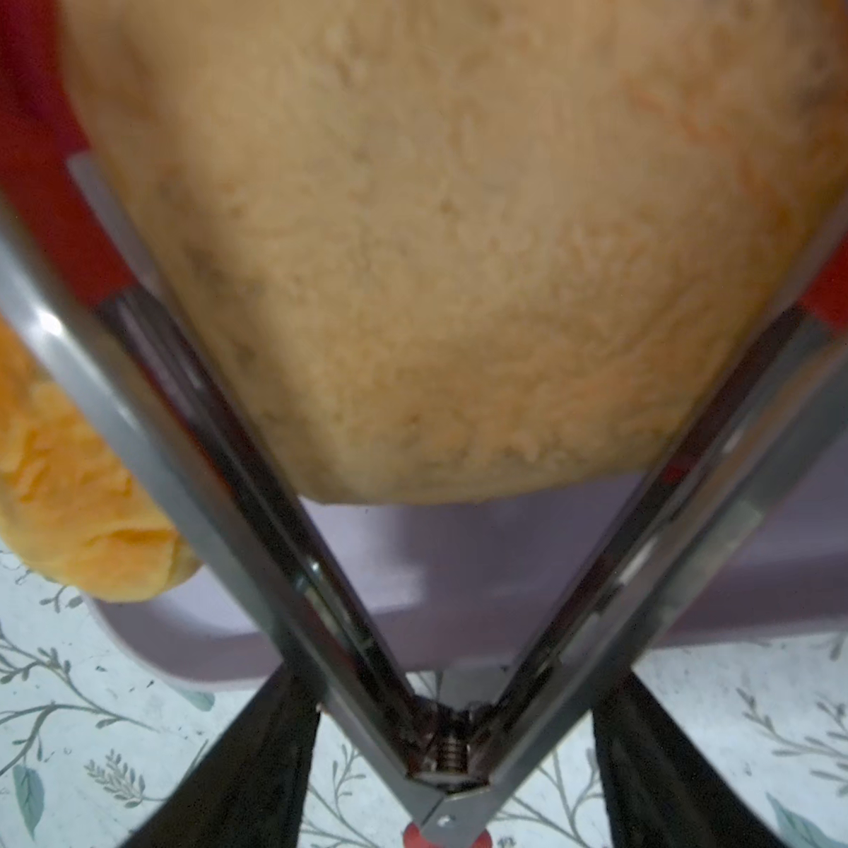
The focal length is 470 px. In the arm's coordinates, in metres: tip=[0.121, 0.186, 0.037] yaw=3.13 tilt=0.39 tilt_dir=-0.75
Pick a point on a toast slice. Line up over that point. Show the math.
Toast slice: pixel (480, 241)
Where the gripper would land: (473, 625)
Offset right in the picture ≈ 0.009 m
Offset up in the picture ≈ 0.075 m
Picture right, in the arm's axes = (cos(yaw), sin(yaw)) = (cos(3.13), sin(3.13)) = (-1.000, 0.012)
Picture up, in the arm's axes = (-sin(yaw), cos(yaw)) = (-0.012, -1.000)
Move = offset right * picture right + offset up * picture up = 0.009 * (-1.000, 0.012) + 0.075 * (-0.012, -1.000) = (-0.010, -0.075) m
New position = tip + move = (0.121, 0.186) + (-0.010, -0.075) = (0.111, 0.111) m
Length of the move = sqrt((-0.010)^2 + (-0.075)^2) = 0.076 m
Lined up to begin with (within 0.02 m)? 0.076 >= 0.02, so no
